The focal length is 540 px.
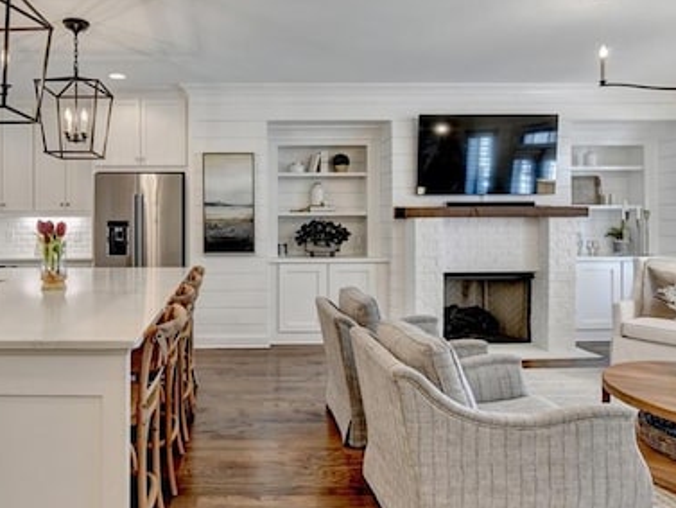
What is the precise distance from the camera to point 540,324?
5.99m

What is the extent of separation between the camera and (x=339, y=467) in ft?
9.60

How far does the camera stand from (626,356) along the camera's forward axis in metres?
4.82

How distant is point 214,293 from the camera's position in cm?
551

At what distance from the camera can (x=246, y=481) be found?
2699 millimetres

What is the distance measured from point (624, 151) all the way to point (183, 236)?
17.2ft

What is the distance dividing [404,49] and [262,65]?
4.04ft

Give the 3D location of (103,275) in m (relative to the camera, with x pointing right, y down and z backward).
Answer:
(-1.70, 0.16, -3.66)

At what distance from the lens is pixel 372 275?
5.92 meters

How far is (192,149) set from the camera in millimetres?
5389

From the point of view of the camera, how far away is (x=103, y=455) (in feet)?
5.42

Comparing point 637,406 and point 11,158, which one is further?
point 11,158

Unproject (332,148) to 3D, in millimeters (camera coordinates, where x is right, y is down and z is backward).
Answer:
(-99, -1247, -6348)

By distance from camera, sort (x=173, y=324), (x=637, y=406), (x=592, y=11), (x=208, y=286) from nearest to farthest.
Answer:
1. (x=173, y=324)
2. (x=637, y=406)
3. (x=592, y=11)
4. (x=208, y=286)

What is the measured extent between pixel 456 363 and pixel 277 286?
3745mm

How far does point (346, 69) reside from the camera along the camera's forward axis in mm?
4986

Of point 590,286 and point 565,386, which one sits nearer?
point 565,386

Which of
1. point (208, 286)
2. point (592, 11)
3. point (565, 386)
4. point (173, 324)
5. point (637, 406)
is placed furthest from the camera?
point (208, 286)

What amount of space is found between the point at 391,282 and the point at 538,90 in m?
2.49

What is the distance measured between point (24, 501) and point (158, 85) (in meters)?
4.48

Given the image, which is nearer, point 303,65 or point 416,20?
point 416,20

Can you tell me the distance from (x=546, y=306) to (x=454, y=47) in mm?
2842

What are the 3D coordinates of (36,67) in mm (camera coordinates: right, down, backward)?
(-2752, -1707, -4481)
